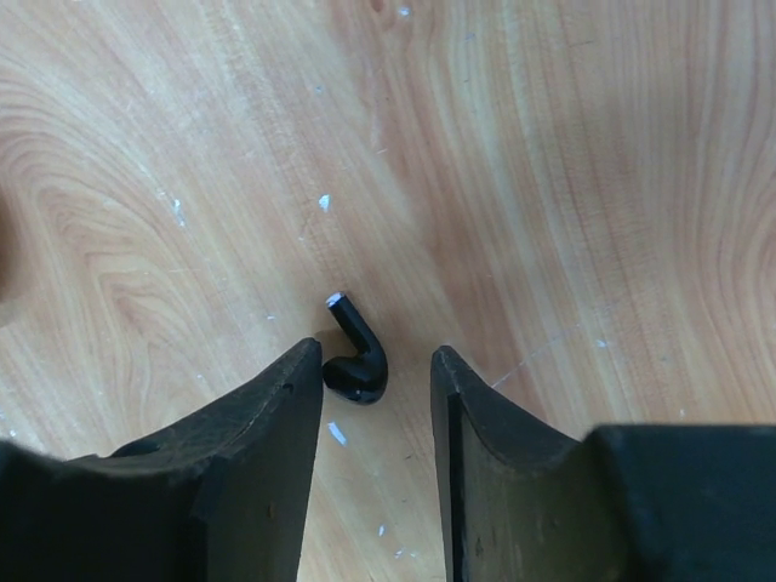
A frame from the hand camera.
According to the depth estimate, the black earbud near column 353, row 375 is 150 millimetres from the camera.
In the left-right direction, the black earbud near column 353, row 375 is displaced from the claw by 6 millimetres to the left.
